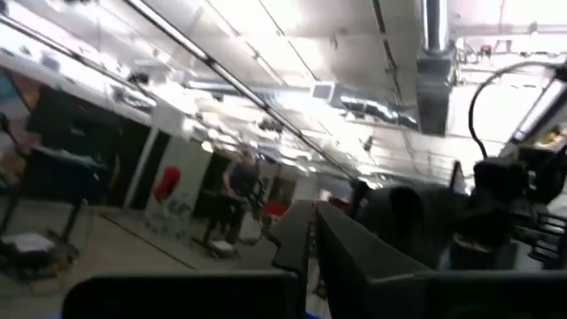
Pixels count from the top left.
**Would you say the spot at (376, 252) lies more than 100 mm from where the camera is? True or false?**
false

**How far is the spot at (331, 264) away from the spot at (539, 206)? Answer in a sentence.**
The distance of the spot at (331, 264) from the spot at (539, 206) is about 407 mm.

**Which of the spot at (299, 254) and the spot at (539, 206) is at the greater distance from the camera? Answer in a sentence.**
Out of the spot at (299, 254) and the spot at (539, 206), the one further from the camera is the spot at (539, 206).

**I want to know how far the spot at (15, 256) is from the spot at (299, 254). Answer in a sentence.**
The distance separating the spot at (15, 256) and the spot at (299, 254) is roughly 3356 mm.

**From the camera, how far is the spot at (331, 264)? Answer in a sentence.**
The spot at (331, 264) has a depth from the camera of 79 mm.

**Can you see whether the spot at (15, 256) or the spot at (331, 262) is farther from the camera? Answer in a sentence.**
Given the spot at (15, 256) and the spot at (331, 262), the farther one from the lens is the spot at (15, 256).

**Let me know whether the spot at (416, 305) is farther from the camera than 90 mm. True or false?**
false

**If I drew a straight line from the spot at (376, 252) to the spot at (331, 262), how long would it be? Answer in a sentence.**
From the spot at (376, 252) to the spot at (331, 262) it is 18 mm.

